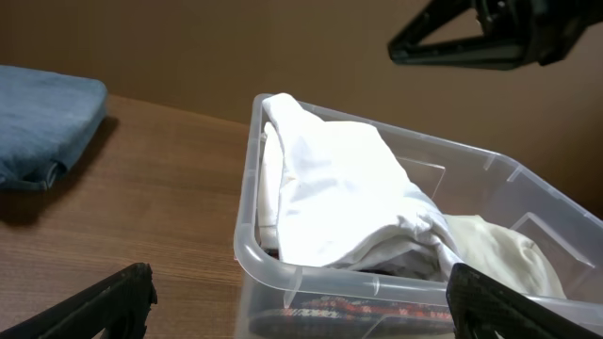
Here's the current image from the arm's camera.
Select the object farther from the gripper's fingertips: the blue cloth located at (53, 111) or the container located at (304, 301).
blue cloth
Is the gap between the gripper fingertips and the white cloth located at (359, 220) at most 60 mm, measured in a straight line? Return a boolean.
False
